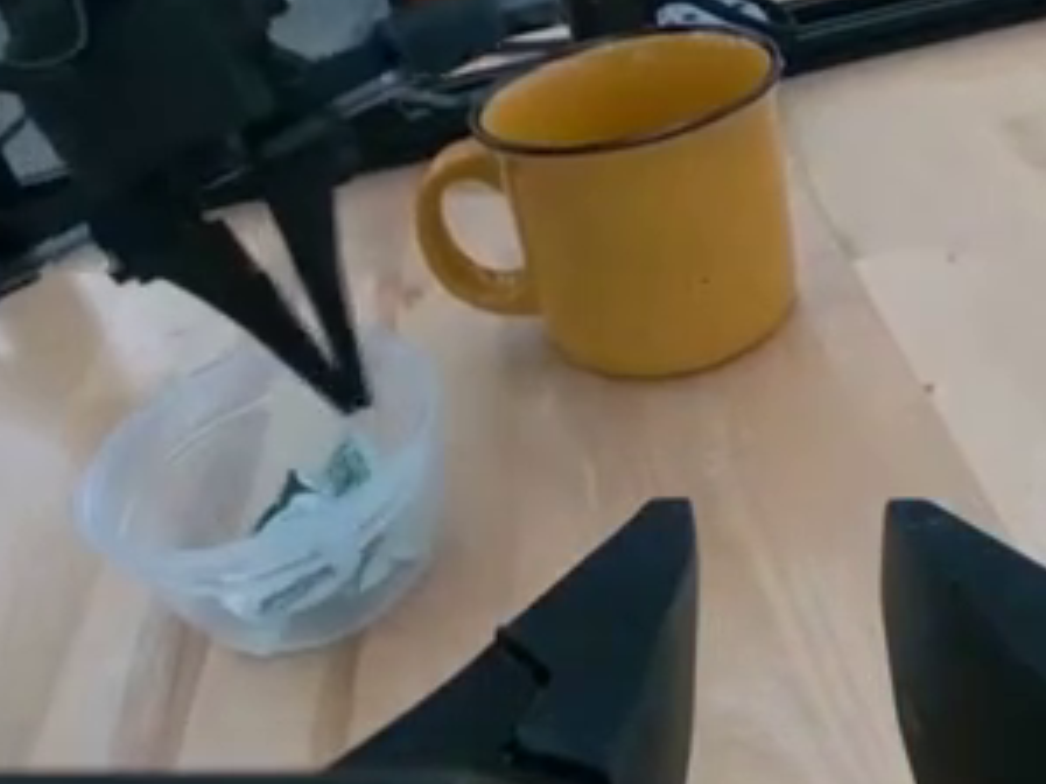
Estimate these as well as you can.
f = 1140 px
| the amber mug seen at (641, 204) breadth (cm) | 9.3 |
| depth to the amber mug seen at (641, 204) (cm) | 36.3 |
